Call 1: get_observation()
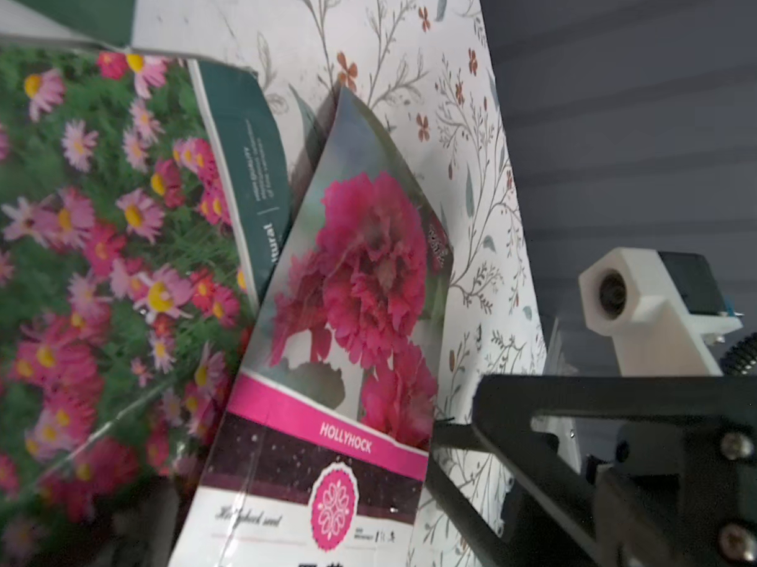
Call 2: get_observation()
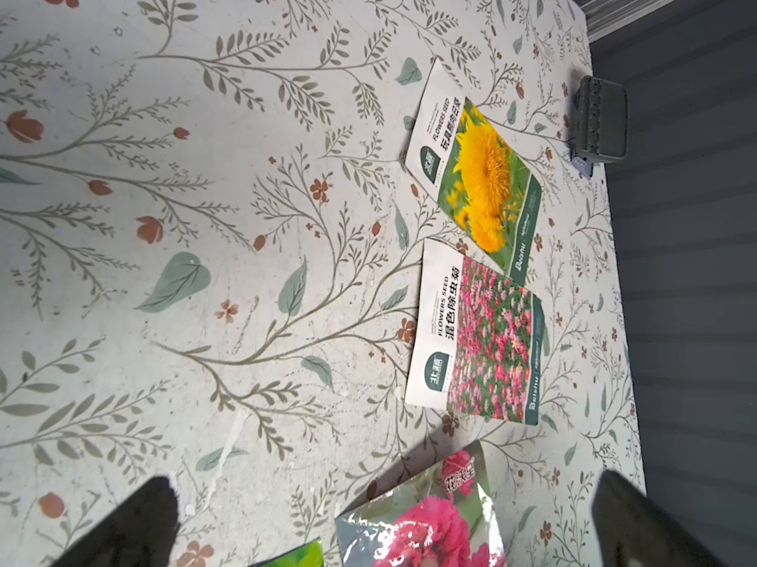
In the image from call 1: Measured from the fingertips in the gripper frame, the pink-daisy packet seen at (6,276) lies 2.6 inches left, 2.0 inches up and 0.1 inches forward.
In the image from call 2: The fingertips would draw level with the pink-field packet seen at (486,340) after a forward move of 8.5 inches.
